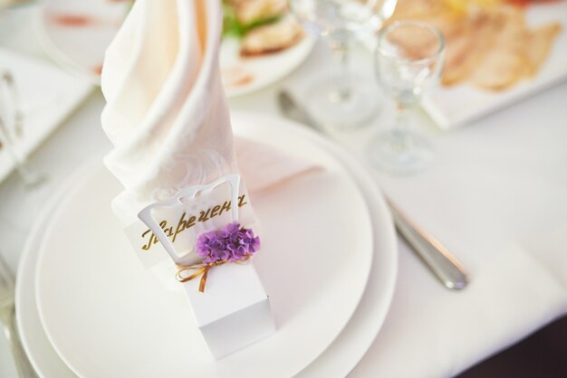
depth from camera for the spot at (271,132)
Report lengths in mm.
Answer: approx. 742 mm
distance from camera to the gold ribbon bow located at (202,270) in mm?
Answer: approx. 599 mm
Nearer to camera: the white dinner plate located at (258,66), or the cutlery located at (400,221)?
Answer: the cutlery
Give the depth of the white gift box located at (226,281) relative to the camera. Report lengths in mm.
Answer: approx. 596 mm
